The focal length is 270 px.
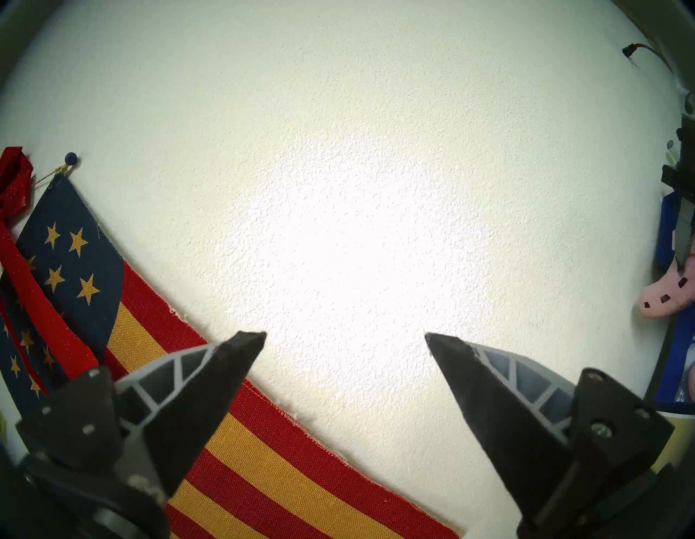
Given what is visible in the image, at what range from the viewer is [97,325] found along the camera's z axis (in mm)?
256

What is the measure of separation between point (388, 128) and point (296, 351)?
292mm

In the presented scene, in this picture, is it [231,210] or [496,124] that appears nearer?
[231,210]

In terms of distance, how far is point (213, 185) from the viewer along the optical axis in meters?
0.30

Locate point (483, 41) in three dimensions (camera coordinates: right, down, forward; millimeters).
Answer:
(231, -379, 367)

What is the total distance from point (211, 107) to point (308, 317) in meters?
0.30

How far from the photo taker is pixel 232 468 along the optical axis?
24.6 cm

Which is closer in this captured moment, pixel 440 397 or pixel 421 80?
pixel 440 397

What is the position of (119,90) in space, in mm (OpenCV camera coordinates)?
(-342, -268, 308)

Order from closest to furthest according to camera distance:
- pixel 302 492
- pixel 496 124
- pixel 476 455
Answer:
pixel 302 492, pixel 476 455, pixel 496 124

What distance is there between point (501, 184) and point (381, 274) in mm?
201

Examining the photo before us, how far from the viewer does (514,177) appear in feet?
1.08

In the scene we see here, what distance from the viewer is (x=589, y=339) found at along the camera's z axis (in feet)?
1.00

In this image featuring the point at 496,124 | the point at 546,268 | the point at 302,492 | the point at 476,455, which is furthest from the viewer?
the point at 496,124

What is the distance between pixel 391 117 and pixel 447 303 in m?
0.24

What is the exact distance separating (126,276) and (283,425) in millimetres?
235

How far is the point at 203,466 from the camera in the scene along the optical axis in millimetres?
242

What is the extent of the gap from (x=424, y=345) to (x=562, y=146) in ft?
1.21

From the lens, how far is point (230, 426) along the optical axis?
253 mm

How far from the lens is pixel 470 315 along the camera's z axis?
29.8cm

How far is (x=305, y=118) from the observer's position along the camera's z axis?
1.048 feet

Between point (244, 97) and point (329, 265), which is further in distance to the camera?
point (244, 97)

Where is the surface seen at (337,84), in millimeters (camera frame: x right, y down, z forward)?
(-12, -246, 331)
